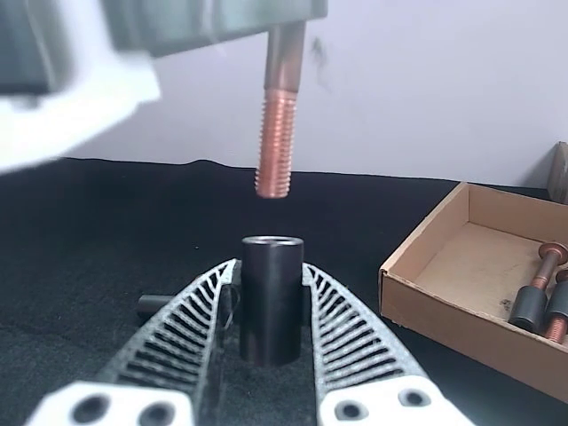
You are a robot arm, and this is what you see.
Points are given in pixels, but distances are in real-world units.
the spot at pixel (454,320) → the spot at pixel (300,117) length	30 cm
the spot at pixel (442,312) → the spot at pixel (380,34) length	28 cm
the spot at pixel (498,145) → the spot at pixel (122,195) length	43 cm
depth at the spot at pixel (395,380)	8 cm
